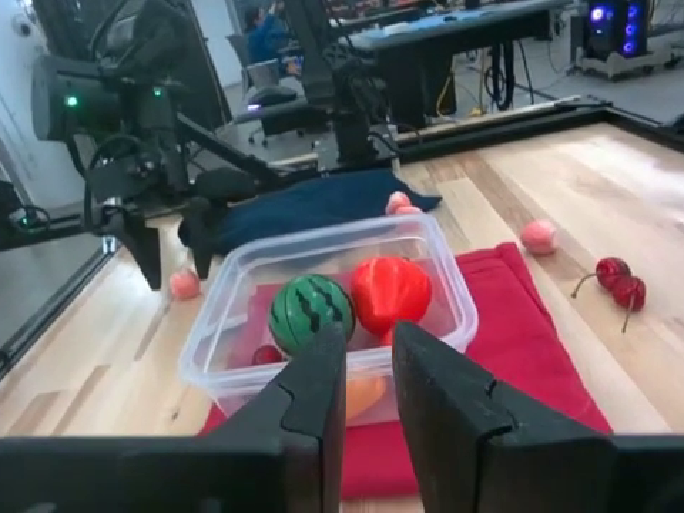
**Question:** Any idea how far the red fruit at 391,291 is from the green striped ball at 312,308?
**Answer:** around 2.2 inches

**Question:** Are the camera and the green striped ball at 312,308 separated by more than 29 inches? Return a boolean.
**Answer:** false

**Question:** From where this photo was taken, how far away is point 586,204?
**Answer:** around 18.8 inches

**Question:** Camera distance of point 150,42?
**Answer:** around 17.0 inches

**Question:** how far is point 315,231 from point 150,42 in real life
**Answer:** around 9.8 inches

